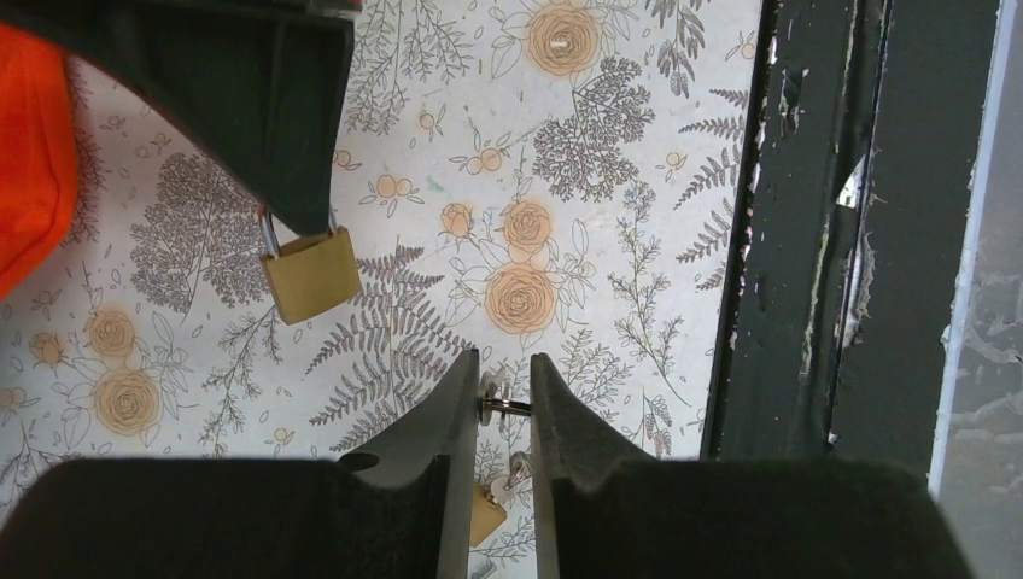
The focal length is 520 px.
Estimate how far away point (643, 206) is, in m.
0.29
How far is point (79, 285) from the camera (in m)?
0.30
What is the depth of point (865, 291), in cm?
28.6
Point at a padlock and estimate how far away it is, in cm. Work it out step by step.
Position in the image: (310, 268)
Endpoints: (263, 268), (351, 246)
Size in the image = sqrt((351 - 263)^2 + (268 - 246)^2) = 91 px
Actual size ≈ 3.6 cm
Distance = focal length * actual size / size in the image = 520 * 3.6 / 91 = 20.6 cm
